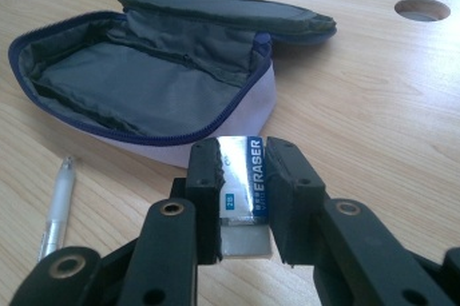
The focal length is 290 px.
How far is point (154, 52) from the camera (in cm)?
27.6
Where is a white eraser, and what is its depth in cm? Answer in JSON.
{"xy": [242, 186], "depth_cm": 9.5}
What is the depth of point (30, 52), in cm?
25.3
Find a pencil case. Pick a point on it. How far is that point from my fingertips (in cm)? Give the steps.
Where the fingertips would meet: at (240, 167), depth: about 11.2 cm
Pencil case: at (155, 79), depth: about 25.4 cm
Forward = object depth - fingertip depth = 25.4 - 11.2 = 14.2 cm
Right of the fingertips: about -6.2 cm
Down from the fingertips: about -6.7 cm
Straight-line distance = sqrt(forward^2 + right^2 + down^2) = sqrt(14.2^2 + (-6.2)^2 + (-6.7)^2) = 16.9 cm
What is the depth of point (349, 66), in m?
0.25
